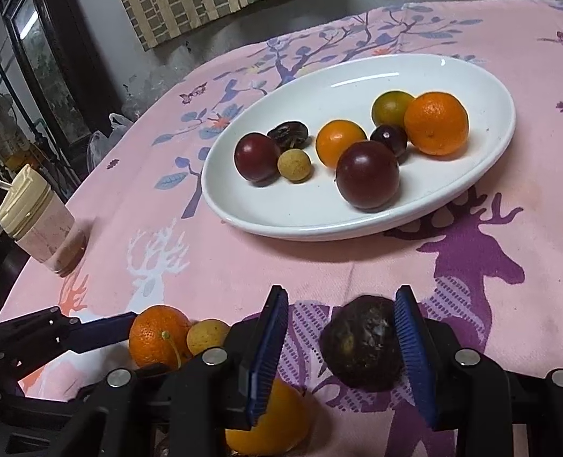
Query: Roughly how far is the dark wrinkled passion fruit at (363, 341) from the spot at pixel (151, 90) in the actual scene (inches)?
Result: My estimate is 49.7 inches.
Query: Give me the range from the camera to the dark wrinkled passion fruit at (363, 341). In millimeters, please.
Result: Looks like 127 millimeters.
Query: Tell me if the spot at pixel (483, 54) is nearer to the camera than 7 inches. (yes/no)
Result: no
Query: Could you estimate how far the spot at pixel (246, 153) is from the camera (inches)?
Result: 10.1 inches or so.
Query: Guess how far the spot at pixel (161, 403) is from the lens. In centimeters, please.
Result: The spot at pixel (161, 403) sits about 7.1 centimeters away.
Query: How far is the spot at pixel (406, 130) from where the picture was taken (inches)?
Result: I'd say 8.3 inches.
